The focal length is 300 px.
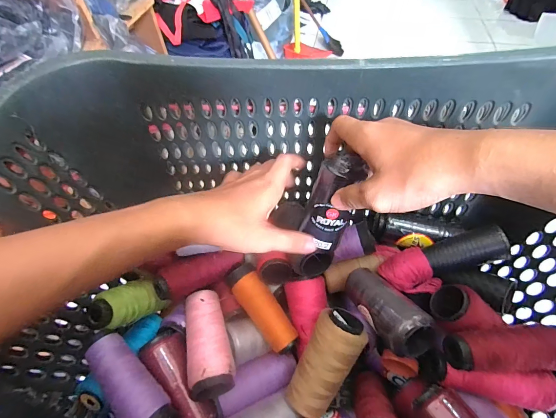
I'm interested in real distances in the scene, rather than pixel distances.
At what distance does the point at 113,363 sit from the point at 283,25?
6.305 feet

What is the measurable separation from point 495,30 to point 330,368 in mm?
2542

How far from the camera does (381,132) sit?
229 millimetres

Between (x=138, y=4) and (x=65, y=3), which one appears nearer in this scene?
(x=65, y=3)

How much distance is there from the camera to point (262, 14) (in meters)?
1.62

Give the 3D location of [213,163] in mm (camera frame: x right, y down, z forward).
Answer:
(-82, -58, 381)

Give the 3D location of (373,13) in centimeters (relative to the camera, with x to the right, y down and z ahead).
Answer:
(75.5, -154.7, 237.0)

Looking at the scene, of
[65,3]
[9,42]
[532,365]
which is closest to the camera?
[532,365]

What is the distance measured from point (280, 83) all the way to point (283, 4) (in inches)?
65.80

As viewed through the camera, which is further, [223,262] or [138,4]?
[138,4]

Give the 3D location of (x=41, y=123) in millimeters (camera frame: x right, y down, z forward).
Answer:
(-217, -79, 275)

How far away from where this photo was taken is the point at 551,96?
0.881 ft

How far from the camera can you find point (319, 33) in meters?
2.04

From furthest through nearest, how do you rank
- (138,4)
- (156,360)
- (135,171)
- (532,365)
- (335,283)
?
1. (138,4)
2. (335,283)
3. (135,171)
4. (156,360)
5. (532,365)

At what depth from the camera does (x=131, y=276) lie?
1.304 feet

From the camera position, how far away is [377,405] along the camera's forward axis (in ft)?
1.01

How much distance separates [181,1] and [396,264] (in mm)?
1143

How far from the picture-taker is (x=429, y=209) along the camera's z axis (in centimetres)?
40.3

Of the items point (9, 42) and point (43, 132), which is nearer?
point (43, 132)

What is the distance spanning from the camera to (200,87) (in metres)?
0.30

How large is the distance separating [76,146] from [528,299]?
0.52 m

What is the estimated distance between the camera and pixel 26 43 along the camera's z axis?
613 millimetres

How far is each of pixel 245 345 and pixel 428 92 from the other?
33.8cm
